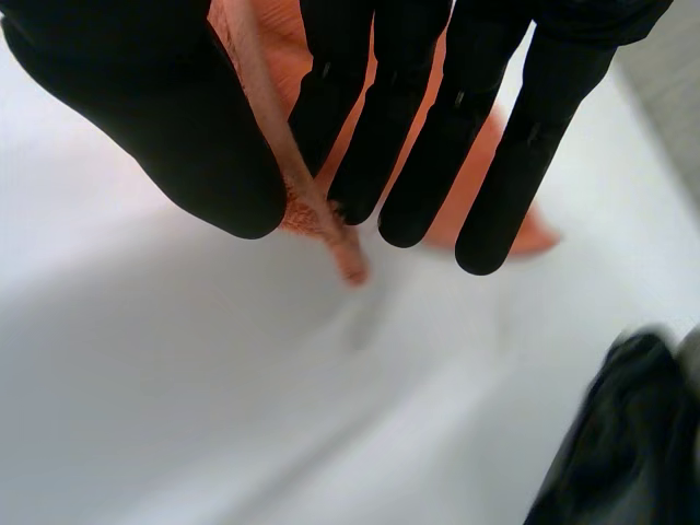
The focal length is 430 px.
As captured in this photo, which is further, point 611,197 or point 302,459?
point 611,197

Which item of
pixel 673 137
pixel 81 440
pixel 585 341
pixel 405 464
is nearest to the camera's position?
pixel 81 440

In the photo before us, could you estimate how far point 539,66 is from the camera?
10.5cm

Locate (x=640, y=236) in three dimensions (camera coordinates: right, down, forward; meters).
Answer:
(0.271, -0.020, 0.394)

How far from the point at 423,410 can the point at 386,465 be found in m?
0.03

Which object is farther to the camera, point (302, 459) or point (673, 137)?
point (673, 137)

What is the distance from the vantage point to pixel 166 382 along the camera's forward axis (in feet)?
0.54

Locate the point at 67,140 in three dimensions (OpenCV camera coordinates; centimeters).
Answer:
(-11.0, -4.7, 16.8)

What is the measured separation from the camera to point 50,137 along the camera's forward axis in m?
0.17

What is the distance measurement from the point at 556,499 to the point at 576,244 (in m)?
0.19

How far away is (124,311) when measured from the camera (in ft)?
0.53

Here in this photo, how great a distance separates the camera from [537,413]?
0.26 metres

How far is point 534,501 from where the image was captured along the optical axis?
23.3 centimetres

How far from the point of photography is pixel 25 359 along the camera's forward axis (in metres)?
0.15

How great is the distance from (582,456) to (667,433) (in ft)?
0.16

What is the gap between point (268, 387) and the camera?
0.18m

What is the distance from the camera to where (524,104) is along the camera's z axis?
114 mm

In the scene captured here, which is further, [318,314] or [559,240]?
[559,240]

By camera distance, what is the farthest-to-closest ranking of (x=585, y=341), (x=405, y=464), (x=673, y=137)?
1. (x=673, y=137)
2. (x=585, y=341)
3. (x=405, y=464)

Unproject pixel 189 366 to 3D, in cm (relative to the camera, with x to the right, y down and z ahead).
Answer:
(-6.1, 4.2, 16.8)

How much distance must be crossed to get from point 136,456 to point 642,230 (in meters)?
0.44

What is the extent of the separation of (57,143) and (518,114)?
0.17 meters

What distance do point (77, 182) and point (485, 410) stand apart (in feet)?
0.74
